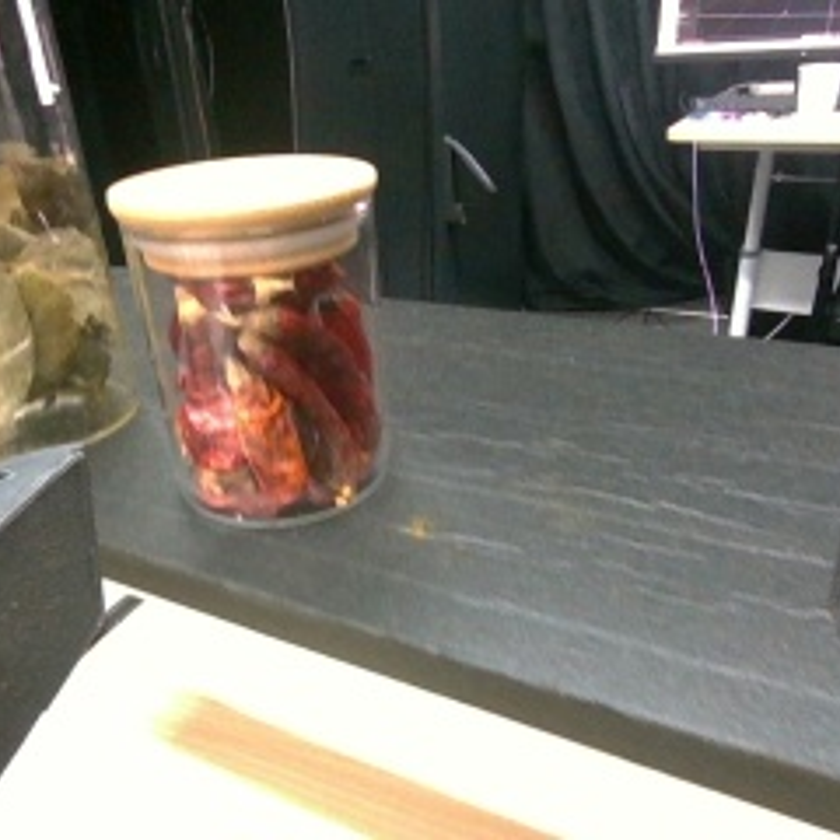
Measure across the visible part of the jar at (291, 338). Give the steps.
Actual size ≈ 5.8 cm
Edges: (149, 342), (373, 336)
Size in the image = √((373 − 149)² + (342 − 336)²) = 224 px
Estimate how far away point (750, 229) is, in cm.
179.8
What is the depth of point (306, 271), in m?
0.181
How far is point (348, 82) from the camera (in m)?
1.641
